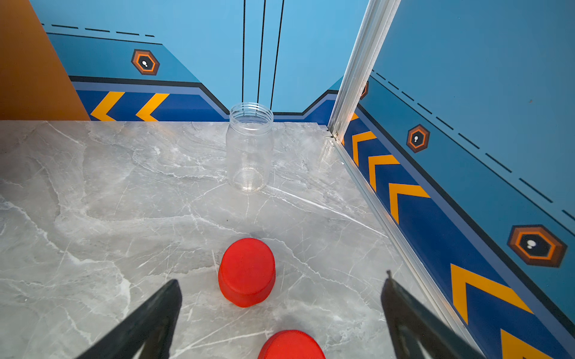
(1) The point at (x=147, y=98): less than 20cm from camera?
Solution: no
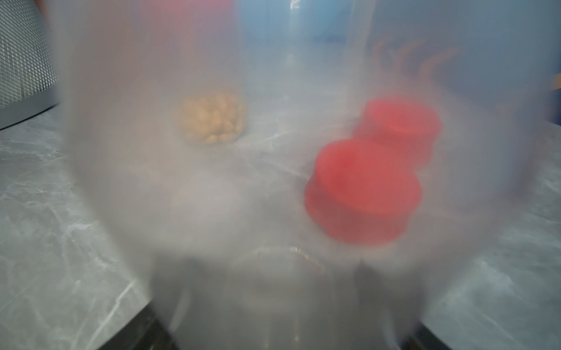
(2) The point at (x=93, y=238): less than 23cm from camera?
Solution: yes
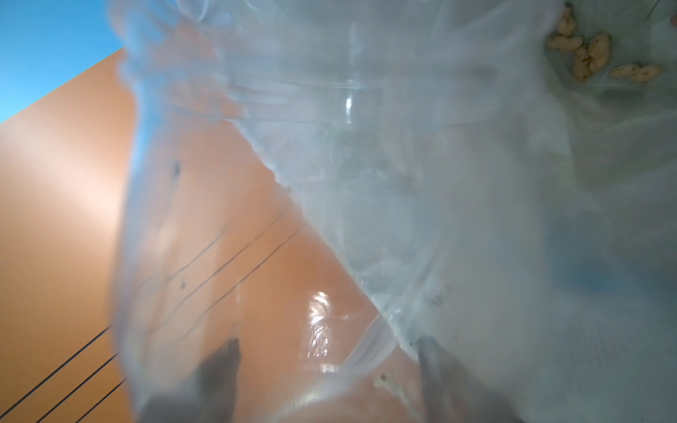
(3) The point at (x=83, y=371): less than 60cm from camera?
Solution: yes
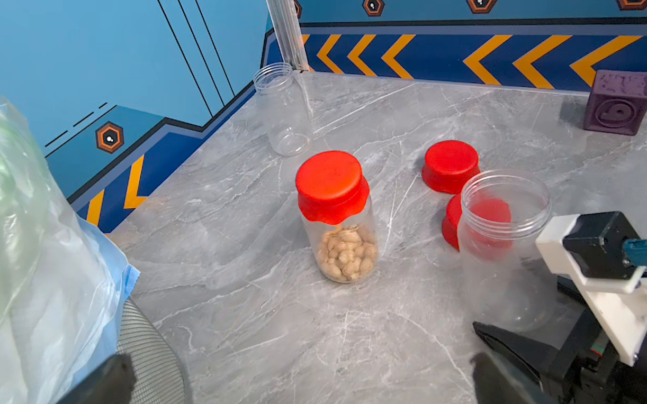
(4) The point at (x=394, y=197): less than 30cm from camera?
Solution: no
